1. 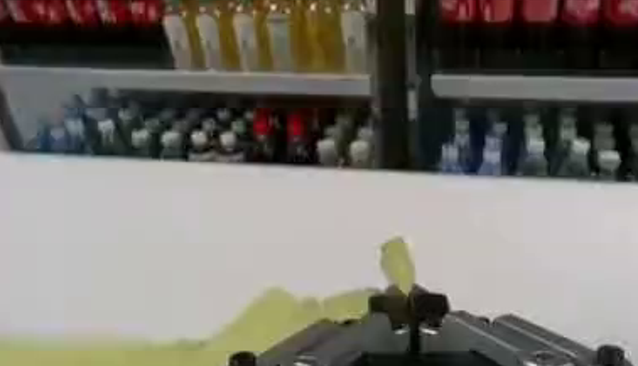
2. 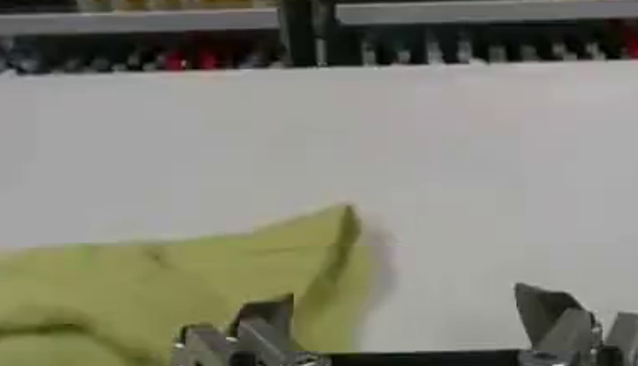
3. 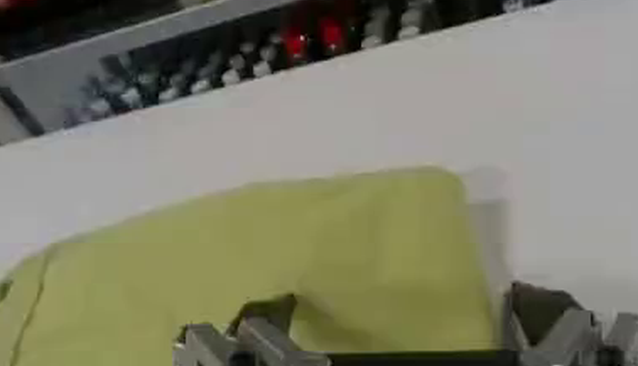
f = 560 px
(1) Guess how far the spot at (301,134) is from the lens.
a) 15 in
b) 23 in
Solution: a
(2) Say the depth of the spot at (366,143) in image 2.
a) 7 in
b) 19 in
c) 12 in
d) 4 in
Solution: b
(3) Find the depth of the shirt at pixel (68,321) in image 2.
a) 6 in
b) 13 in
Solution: b
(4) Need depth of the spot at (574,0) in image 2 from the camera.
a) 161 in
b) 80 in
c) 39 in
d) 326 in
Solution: c
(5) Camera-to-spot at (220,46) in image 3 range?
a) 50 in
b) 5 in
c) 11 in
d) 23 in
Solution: a
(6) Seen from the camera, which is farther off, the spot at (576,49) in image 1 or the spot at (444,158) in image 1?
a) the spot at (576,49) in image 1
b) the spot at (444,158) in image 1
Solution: b
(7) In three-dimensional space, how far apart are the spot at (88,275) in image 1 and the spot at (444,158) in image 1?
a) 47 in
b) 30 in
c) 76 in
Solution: b
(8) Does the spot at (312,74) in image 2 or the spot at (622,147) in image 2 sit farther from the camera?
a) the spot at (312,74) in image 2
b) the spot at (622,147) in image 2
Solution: a
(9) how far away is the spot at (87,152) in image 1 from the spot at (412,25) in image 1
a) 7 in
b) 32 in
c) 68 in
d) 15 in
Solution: b
